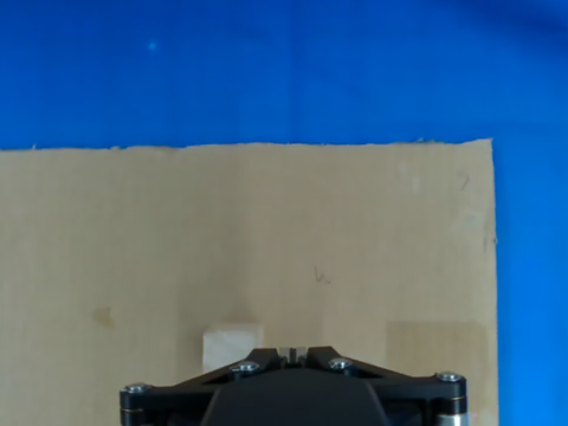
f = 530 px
Distance of the tiny tan wooden cube seen at 230,347 relative to pixel 437,231? Measure in inches.
Answer:
~5.5 in
Can you measure the brown cardboard sheet seen at 150,237 to pixel 165,135? Measure in inches.
Answer:
~2.6 in
Which is the closer of the two, pixel 165,135 or the tiny tan wooden cube seen at 230,347?
Answer:
the tiny tan wooden cube seen at 230,347
Is pixel 201,362 less than 7 in from the camera?
Answer:
no
How far would I have to move to get from pixel 326,232 to pixel 412,297 in a straight line? Measure in inches.
Answer:
~2.6 in
Distance from pixel 370,286 to pixel 201,362? Measure in inches.
Answer:
~4.5 in
